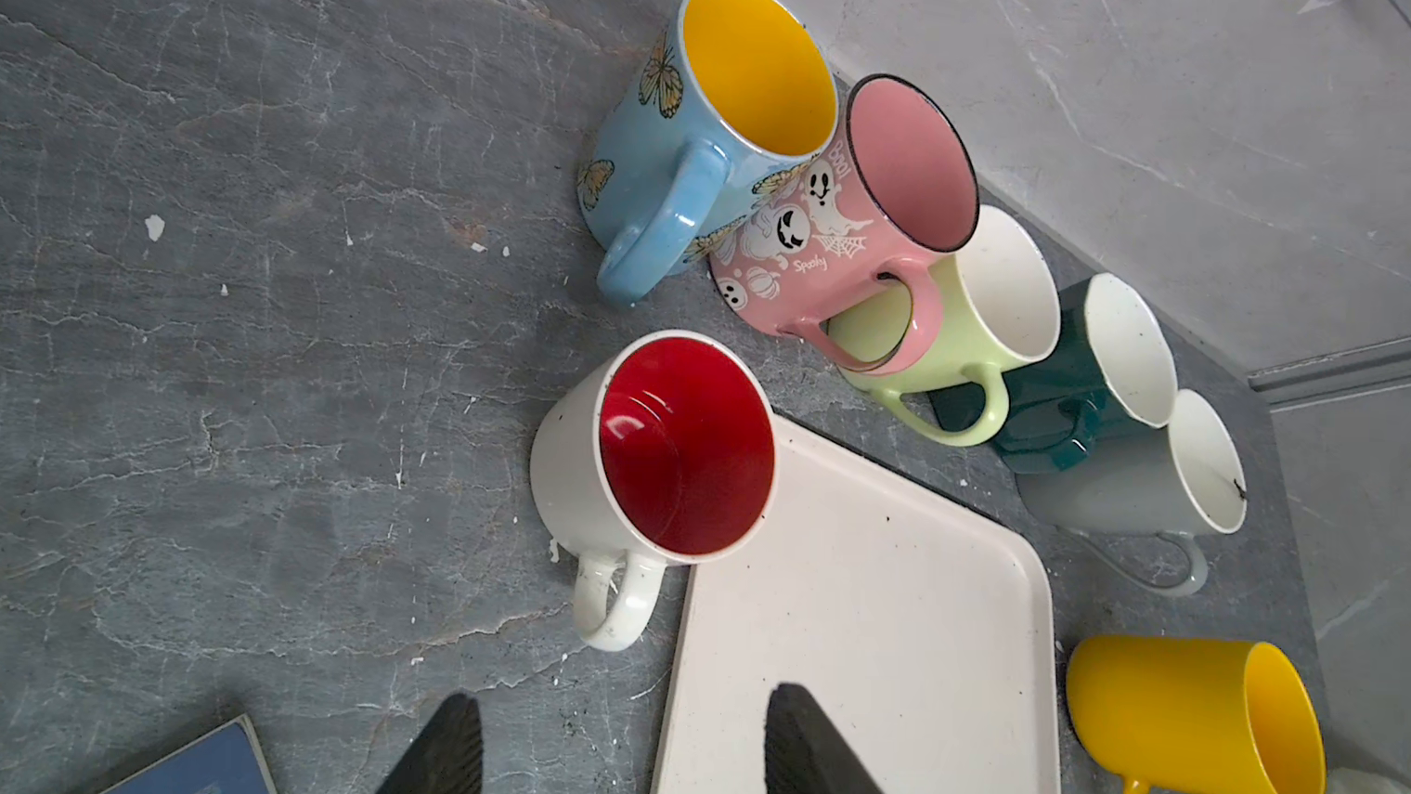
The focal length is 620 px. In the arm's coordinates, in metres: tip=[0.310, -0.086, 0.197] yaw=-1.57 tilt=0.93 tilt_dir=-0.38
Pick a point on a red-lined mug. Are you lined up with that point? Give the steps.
Red-lined mug: pixel (687, 447)
Going straight down, the gripper lands at: (421, 676)
Error right in the picture ≈ 0.109 m
Error up in the picture ≈ 0.094 m
Picture right, in the arm's axes = (cos(yaw), sin(yaw)) = (cos(-1.57), sin(-1.57)) = (0.001, -1.000)
Picture up, in the arm's axes = (-sin(yaw), cos(yaw)) = (1.000, 0.001)
Move = error right × picture right + error up × picture up = 0.109 × (0.001, -1.000) + 0.094 × (1.000, 0.001) = (0.094, -0.109) m
Goal = tip + move = (0.310, -0.086) + (0.094, -0.109) = (0.404, -0.195) m
Distance to move = √(0.094² + (-0.109)²) = 0.144 m
Lined up (within 0.02 m)? 0.144 ≥ 0.02, so no
